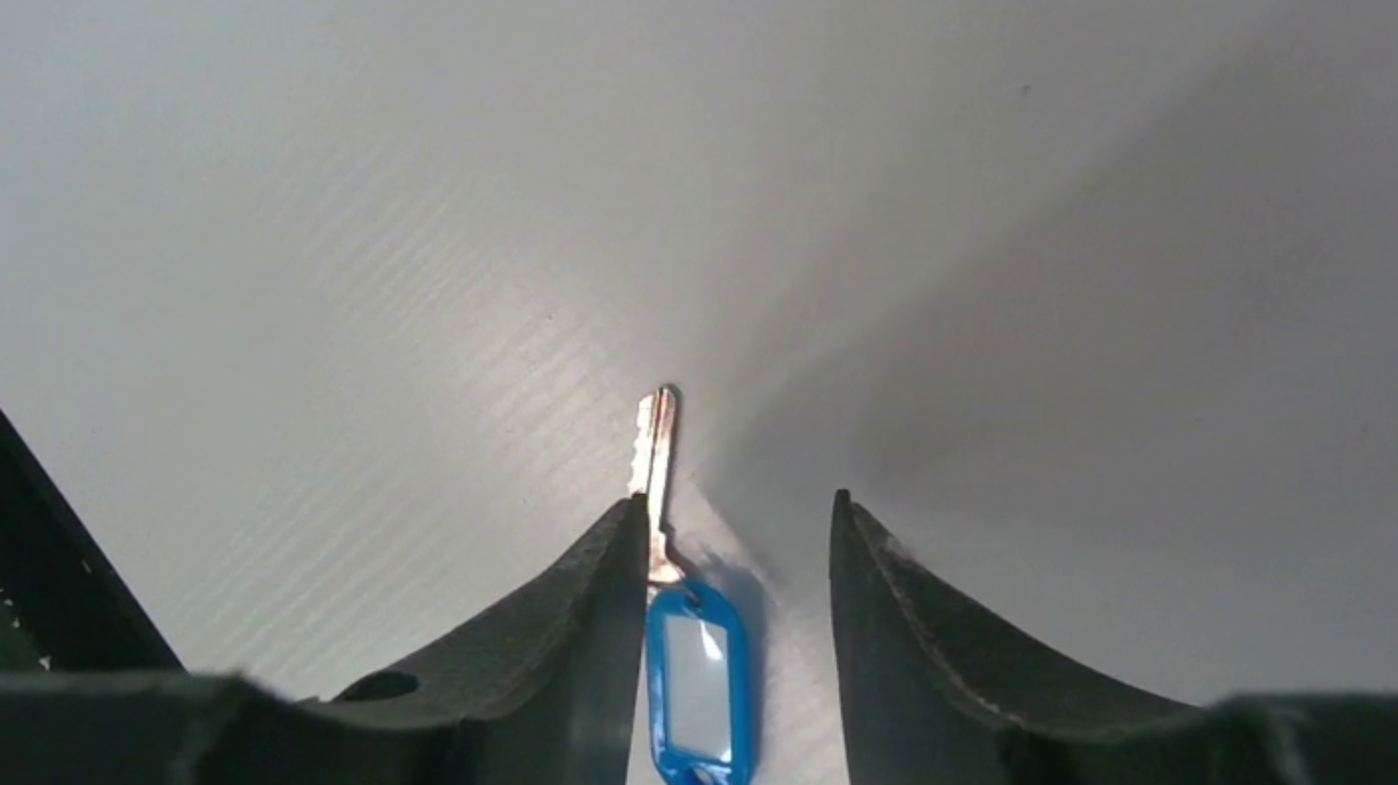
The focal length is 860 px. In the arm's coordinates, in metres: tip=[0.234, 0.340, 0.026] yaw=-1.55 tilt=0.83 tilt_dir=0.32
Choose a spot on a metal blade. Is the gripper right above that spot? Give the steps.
Metal blade: pixel (652, 464)
Where the gripper would land: (763, 499)
Gap right in the picture ≈ -0.023 m
Gap up in the picture ≈ 0.006 m
Picture right, in the arm's axes = (cos(yaw), sin(yaw)) = (cos(-1.55), sin(-1.55)) = (0.021, -1.000)
Picture up, in the arm's axes = (-sin(yaw), cos(yaw)) = (1.000, 0.021)
Move = gap right × picture right + gap up × picture up = -0.023 × (0.021, -1.000) + 0.006 × (1.000, 0.021) = (0.006, 0.023) m
Target = tip + move = (0.234, 0.340) + (0.006, 0.023) = (0.240, 0.363) m
Distance to move = √(0.006² + 0.023²) = 0.024 m
Lined up (within 0.02 m)? 0.024 ≥ 0.02, so no
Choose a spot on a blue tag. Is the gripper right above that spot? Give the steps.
Blue tag: pixel (698, 690)
Where the gripper would land: (763, 499)
Gap right in the picture ≈ -0.014 m
Gap up in the picture ≈ -0.040 m
Picture right, in the arm's axes = (cos(yaw), sin(yaw)) = (cos(-1.55), sin(-1.55)) = (0.021, -1.000)
Picture up, in the arm's axes = (-sin(yaw), cos(yaw)) = (1.000, 0.021)
Move = gap right × picture right + gap up × picture up = -0.014 × (0.021, -1.000) + (-0.040) × (1.000, 0.021) = (-0.040, 0.013) m
Target = tip + move = (0.234, 0.340) + (-0.040, 0.013) = (0.194, 0.353) m
Distance to move = √((-0.040)² + 0.013²) = 0.042 m
Lined up (within 0.02 m)? 0.042 ≥ 0.02, so no
